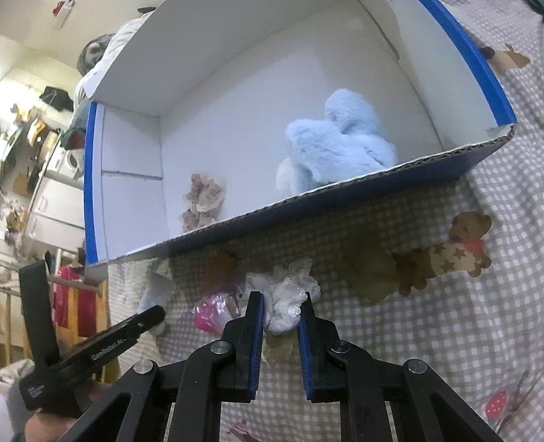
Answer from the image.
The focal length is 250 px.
> I'm trying to figure out if the spot at pixel <112, 90> or the spot at pixel <260, 315> is closer to the camera. Which?
The spot at pixel <260, 315>
> I'm trying to figure out if the spot at pixel <86, 274> or the spot at pixel <345, 313> is closer to the camera. Which?
The spot at pixel <345, 313>
> I'm trying to figure out if the spot at pixel <482, 302> or the spot at pixel <405, 323> is closer to the camera. Which?
The spot at pixel <482, 302>
> Between the spot at pixel <86, 274> and the spot at pixel <482, 302>, what's the distance?
1976 millimeters
> What distance is there between the spot at pixel <260, 315> and the spot at pixel <405, 323>?
92 millimeters
